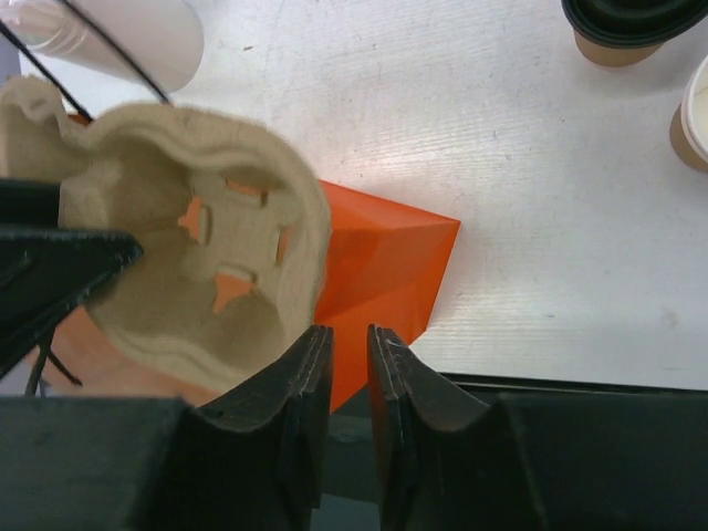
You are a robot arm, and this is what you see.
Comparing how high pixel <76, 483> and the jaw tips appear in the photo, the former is lower.
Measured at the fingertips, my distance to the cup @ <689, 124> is 9.3 inches.
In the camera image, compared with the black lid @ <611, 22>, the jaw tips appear lower.
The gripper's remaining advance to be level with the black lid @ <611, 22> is 7.6 inches.
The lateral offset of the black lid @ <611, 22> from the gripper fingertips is 6.2 inches to the right.
